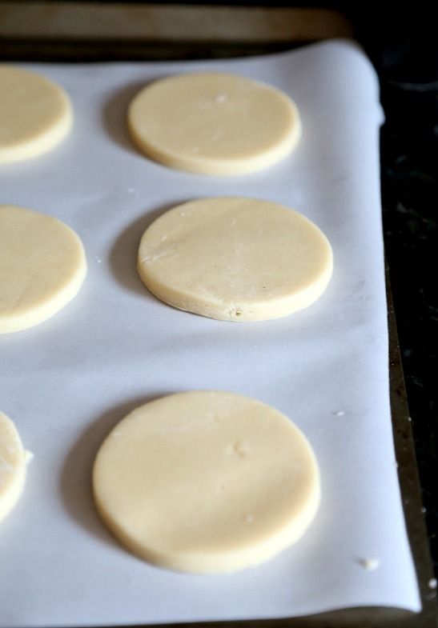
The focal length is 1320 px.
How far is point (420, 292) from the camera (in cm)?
49.2
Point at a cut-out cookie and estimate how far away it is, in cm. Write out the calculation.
Pixel: (206, 482)
Edge pixels: (93, 478), (319, 486)
Apparent span = √((319 − 93)² + (486 − 478)²) = 226 px
Actual span ≈ 6.9 cm
Distance = focal length × actual span / apparent span = 1320 × 6.9 / 226 = 40.3 cm
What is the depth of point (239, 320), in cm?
46.7
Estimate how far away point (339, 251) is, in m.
0.498
